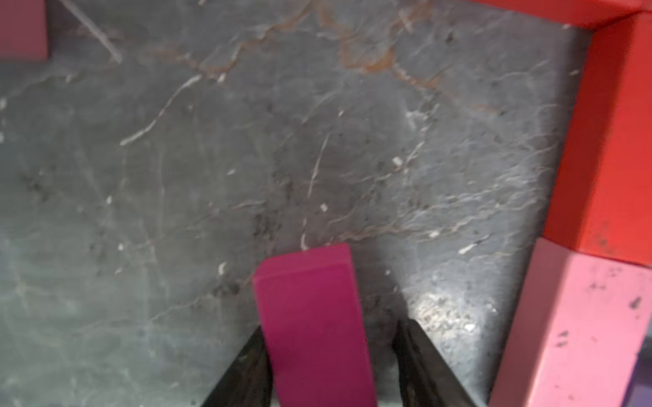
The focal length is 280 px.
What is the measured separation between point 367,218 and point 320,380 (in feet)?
0.150

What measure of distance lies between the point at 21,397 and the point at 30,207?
6.3 centimetres

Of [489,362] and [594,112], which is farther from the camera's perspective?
[489,362]

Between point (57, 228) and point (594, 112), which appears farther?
point (57, 228)

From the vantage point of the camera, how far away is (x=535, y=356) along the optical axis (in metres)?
0.083

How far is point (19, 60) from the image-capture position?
0.284ft

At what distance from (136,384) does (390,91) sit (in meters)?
0.126

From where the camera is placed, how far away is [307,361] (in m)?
0.083

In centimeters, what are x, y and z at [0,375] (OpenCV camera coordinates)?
(-11.1, 5.5, 10.4)

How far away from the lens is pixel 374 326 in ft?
0.321

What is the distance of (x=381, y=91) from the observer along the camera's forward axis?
3.34 inches

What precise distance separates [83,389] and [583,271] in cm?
16.3

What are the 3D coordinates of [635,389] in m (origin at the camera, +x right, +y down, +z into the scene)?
(0.091, 0.051, 0.083)

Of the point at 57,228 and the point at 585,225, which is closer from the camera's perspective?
the point at 585,225

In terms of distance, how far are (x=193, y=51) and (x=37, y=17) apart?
4.5cm

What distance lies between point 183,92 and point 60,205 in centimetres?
5.3

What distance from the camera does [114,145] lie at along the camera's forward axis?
90 mm

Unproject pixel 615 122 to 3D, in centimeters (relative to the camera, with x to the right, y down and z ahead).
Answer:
(7.7, -2.0, 7.0)

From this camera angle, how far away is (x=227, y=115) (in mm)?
88

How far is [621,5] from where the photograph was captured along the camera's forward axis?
0.067 m

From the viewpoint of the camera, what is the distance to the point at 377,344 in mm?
99
